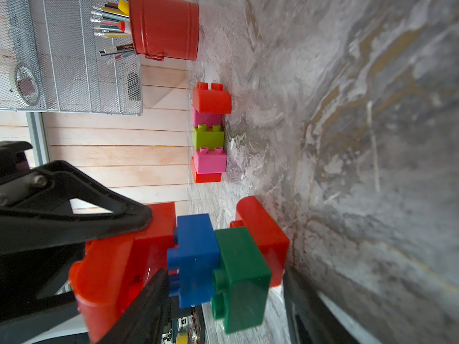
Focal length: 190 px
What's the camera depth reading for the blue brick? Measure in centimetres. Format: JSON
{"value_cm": 8.3}

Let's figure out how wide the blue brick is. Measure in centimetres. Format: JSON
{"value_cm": 2.3}

